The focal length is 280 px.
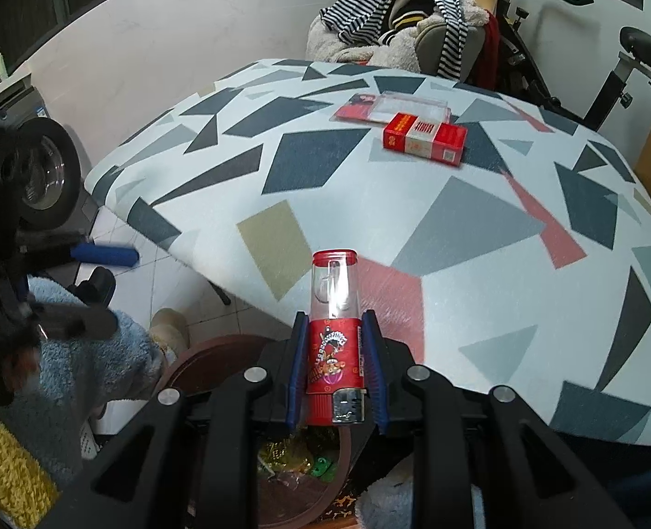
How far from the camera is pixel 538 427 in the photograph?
0.161 ft

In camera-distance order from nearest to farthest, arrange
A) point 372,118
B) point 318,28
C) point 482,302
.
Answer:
point 482,302, point 372,118, point 318,28

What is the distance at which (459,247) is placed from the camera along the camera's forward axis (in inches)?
7.95

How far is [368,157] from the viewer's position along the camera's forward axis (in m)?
0.285

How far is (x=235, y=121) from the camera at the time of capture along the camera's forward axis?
386 millimetres

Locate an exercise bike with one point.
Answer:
(630, 62)

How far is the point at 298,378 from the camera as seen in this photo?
84 millimetres

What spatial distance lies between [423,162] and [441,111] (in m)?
0.139

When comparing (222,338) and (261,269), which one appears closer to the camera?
(261,269)

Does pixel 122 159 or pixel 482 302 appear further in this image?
pixel 122 159

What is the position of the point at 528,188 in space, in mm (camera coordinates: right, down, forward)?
(215, -79, 237)

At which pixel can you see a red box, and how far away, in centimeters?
(425, 139), 26.0 centimeters

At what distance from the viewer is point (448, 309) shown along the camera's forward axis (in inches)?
6.82

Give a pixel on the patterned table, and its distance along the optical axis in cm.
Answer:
[450,232], 21.1 cm

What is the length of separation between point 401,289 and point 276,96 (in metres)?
0.427

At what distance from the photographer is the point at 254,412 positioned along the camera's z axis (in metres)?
0.069

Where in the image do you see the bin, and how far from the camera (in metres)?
[206, 357], 0.340 metres

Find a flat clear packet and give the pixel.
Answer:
(392, 108)

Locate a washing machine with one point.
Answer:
(35, 177)

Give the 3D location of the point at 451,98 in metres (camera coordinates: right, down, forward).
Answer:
(0.216, -0.283, 0.391)

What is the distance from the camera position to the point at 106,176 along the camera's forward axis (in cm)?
35.4

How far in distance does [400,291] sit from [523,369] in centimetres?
10.1

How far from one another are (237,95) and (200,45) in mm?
738
